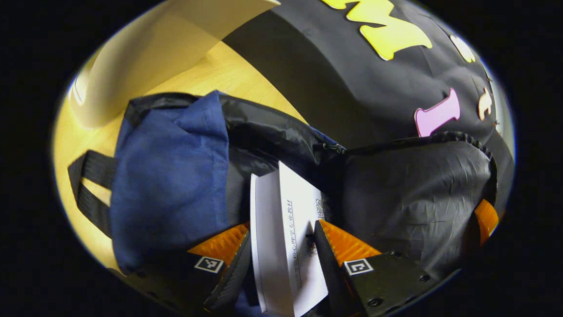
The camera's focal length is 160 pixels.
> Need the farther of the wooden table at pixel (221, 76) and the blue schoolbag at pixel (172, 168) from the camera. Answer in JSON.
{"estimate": "wooden table"}
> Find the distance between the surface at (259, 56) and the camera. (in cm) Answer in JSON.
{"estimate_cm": 33.6}
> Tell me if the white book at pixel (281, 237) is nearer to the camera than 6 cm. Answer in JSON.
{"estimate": false}
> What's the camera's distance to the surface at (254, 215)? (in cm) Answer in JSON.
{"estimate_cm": 12.4}
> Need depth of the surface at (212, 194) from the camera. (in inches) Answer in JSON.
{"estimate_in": 4.7}
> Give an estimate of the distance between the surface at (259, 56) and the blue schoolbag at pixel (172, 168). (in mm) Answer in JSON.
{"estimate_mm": 412}
